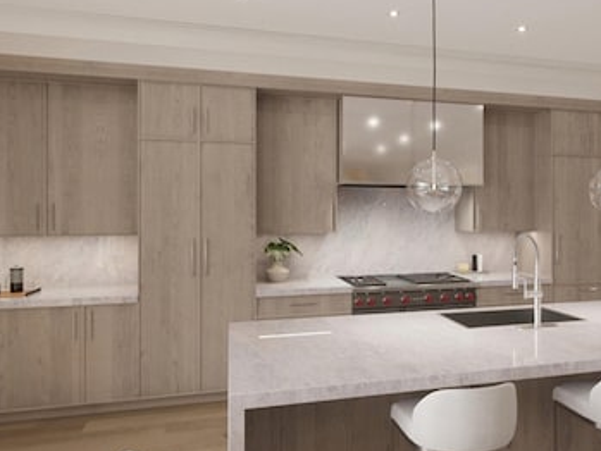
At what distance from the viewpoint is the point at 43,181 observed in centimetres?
421

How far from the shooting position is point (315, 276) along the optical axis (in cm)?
479

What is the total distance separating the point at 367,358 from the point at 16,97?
11.0 ft

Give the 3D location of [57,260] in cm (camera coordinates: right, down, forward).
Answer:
(-184, 27, 450)

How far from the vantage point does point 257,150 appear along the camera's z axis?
4.38 meters

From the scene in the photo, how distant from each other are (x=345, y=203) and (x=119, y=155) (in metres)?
1.85

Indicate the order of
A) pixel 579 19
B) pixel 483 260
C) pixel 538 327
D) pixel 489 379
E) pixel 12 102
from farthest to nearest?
pixel 483 260 → pixel 12 102 → pixel 579 19 → pixel 538 327 → pixel 489 379

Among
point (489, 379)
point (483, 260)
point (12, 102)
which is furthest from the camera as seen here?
point (483, 260)

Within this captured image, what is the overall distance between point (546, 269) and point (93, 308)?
12.0ft

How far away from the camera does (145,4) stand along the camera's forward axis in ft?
11.6

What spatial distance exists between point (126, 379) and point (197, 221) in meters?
1.21

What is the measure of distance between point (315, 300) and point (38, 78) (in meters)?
2.53

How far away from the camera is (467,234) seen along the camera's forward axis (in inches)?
197

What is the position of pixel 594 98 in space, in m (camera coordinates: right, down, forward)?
(2.66, -1.14, 4.61)

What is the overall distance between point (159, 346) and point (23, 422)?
984mm

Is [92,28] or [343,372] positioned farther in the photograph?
[92,28]

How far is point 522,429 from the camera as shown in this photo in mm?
2440

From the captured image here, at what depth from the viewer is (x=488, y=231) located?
4.84 metres

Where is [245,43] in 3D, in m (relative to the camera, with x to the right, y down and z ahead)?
(-0.39, -1.34, 4.09)

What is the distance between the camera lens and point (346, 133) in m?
4.28

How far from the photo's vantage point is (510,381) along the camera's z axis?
2094 millimetres

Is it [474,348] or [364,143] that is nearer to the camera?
[474,348]
